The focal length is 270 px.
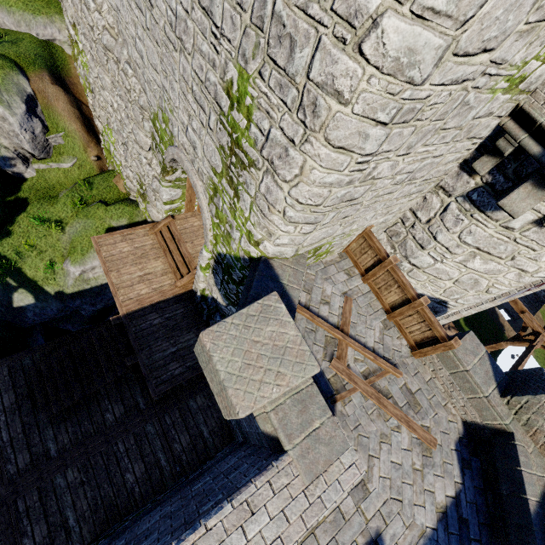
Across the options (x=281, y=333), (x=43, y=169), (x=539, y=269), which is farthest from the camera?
(x=43, y=169)

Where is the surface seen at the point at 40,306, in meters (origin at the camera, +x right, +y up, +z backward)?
(-9.28, -1.35, -10.90)

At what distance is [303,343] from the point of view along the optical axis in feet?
13.2

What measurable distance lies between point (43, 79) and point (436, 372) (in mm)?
15916

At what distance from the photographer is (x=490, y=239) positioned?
6.60 meters

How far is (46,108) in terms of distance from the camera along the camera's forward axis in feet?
33.6

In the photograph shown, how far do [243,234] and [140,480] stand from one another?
8807mm

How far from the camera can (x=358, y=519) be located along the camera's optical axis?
4984 millimetres

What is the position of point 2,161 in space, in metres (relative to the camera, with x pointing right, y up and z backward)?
(-9.91, 4.09, -10.02)

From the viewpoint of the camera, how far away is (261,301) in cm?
422

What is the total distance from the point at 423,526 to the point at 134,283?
32.7 ft

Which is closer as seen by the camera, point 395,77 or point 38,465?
point 395,77

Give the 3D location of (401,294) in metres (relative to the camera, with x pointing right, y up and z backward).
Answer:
(3.26, -0.55, -6.89)

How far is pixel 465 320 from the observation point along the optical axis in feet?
72.9

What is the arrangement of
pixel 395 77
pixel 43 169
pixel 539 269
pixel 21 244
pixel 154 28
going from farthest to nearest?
pixel 43 169
pixel 21 244
pixel 539 269
pixel 154 28
pixel 395 77

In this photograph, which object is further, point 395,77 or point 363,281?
point 363,281

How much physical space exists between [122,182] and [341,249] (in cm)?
985

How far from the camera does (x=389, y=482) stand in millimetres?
5461

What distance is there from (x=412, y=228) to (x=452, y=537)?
6.87 m

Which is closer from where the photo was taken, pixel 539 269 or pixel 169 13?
pixel 169 13

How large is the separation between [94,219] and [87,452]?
8263 millimetres

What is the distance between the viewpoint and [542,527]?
496 centimetres

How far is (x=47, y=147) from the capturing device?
35.0ft
